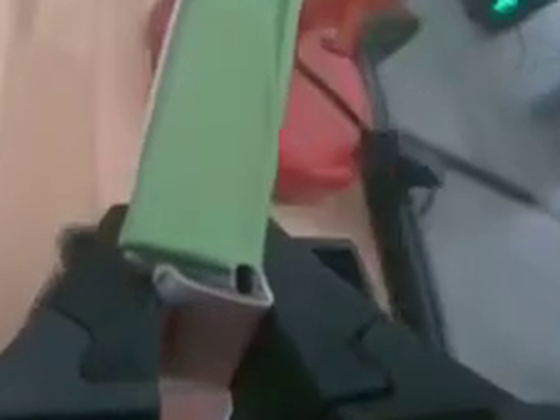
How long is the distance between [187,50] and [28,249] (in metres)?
0.237

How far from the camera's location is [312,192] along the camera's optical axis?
439 mm

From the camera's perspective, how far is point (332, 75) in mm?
465

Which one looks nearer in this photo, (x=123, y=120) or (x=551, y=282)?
(x=123, y=120)

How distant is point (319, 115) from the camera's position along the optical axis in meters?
0.451

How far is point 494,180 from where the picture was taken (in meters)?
2.905

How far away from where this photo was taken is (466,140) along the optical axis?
289.5 centimetres

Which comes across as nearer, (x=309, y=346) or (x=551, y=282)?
(x=309, y=346)

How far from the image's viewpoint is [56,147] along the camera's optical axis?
0.341 meters

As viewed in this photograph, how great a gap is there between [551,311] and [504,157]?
1.972ft

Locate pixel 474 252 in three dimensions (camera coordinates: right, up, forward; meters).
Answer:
(0.549, -0.116, 2.535)

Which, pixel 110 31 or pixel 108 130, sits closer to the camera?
pixel 108 130

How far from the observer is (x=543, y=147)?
10.990 feet

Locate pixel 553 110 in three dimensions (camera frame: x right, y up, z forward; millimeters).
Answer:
(1093, 418, 3545)

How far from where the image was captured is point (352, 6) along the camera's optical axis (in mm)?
425

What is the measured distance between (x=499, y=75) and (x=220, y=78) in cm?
350.1
